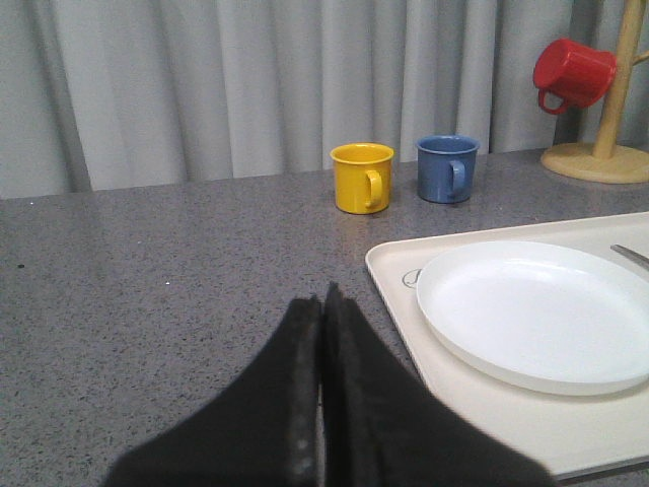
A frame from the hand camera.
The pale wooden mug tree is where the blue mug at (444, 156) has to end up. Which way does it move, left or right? Right
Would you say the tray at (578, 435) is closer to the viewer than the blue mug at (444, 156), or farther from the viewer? Closer
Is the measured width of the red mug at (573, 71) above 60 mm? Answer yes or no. Yes
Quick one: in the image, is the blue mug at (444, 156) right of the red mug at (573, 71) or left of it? Left
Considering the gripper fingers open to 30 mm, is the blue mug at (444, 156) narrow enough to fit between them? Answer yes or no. No
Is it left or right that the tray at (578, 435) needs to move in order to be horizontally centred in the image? Left
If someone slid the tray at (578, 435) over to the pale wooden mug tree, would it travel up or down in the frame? Up
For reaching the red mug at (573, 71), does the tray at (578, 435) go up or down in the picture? Up
